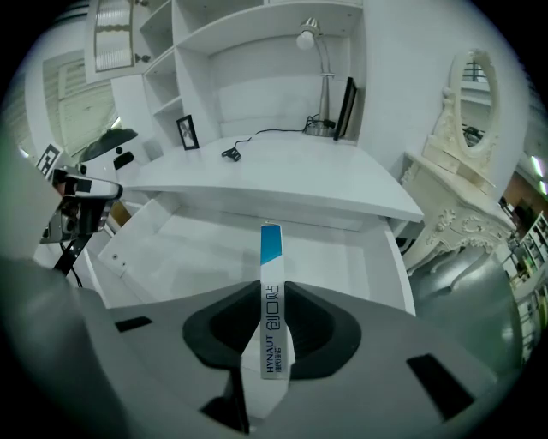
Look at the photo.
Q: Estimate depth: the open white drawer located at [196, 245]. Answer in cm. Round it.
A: 27 cm or so.
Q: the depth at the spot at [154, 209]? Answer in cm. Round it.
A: 29 cm from the camera.
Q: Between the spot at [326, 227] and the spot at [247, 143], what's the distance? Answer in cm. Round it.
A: About 38 cm.
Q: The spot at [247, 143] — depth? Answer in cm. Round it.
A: Depth: 42 cm.
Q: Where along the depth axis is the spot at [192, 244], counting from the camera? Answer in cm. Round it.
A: Looks like 27 cm.
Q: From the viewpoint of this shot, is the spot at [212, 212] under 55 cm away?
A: Yes.
